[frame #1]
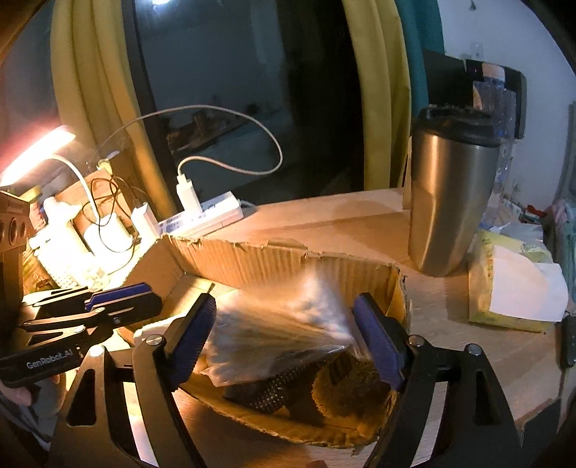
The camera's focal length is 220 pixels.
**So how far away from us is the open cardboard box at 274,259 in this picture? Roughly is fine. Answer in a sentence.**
It's roughly 19cm from the lens.

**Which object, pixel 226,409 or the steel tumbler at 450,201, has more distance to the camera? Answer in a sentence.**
My answer is the steel tumbler at 450,201.

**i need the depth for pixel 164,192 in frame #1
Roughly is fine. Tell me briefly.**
Approximately 48cm.

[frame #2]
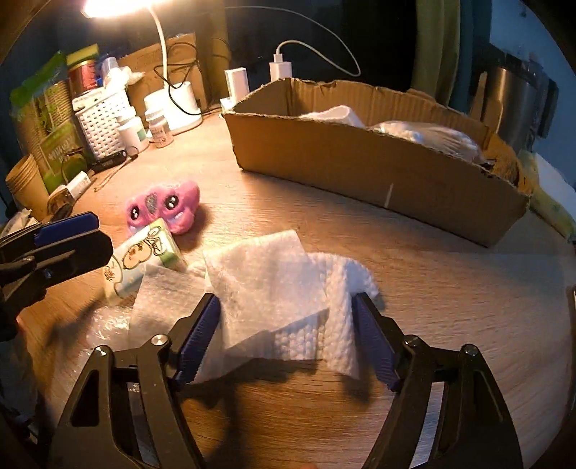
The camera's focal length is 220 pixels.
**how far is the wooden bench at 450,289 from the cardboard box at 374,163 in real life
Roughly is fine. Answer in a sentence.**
It's about 10cm.

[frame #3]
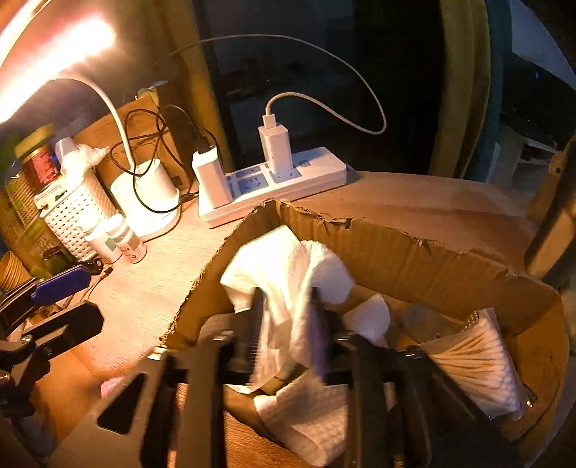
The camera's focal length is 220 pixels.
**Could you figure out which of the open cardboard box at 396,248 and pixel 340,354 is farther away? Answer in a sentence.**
The open cardboard box at 396,248 is more distant.

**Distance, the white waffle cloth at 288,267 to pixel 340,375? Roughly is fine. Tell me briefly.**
Close to 7cm.

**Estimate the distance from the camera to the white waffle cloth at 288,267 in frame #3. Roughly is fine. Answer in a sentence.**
Its depth is about 12cm.

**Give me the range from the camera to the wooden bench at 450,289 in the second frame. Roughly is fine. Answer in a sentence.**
I'd say 12cm.

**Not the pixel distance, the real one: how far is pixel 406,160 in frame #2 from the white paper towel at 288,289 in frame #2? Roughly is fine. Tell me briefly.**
About 11cm, straight-line.

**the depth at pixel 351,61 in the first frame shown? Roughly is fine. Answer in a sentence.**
It's 59cm away.

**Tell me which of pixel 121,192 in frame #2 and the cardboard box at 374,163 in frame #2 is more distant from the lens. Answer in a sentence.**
Pixel 121,192 in frame #2 lies farther out.

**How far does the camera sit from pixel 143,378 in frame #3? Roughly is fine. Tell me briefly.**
About 5cm.

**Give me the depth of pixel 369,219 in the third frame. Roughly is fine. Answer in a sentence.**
The camera is 24cm from pixel 369,219 in the third frame.

